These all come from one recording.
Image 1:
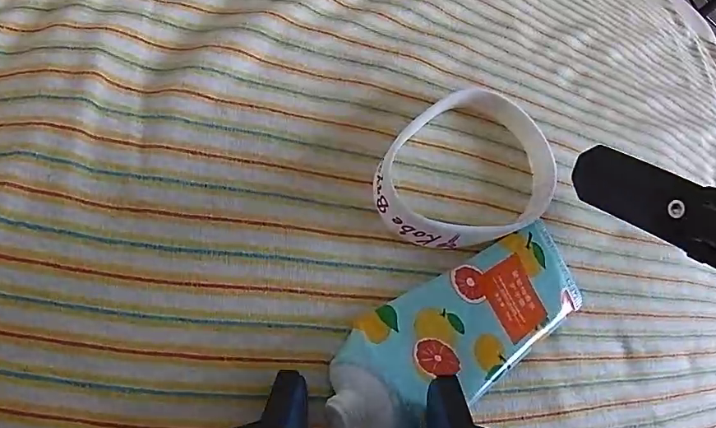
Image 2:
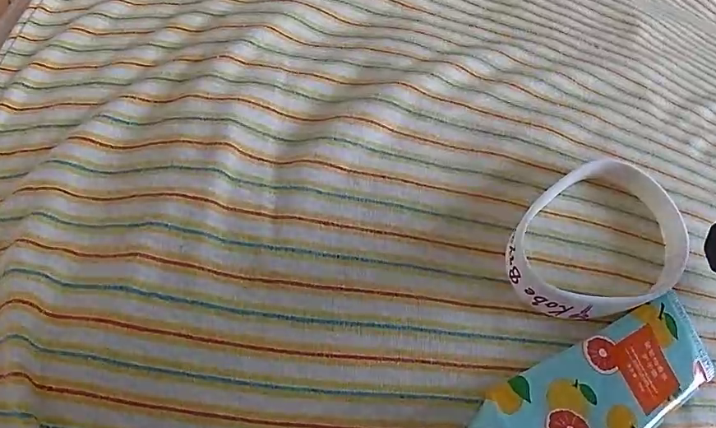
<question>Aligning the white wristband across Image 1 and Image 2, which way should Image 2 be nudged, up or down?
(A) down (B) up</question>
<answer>B</answer>
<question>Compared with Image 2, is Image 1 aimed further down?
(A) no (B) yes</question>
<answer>B</answer>
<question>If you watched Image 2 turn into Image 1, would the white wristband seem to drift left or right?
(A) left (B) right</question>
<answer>A</answer>
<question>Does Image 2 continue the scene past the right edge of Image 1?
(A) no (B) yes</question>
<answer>A</answer>
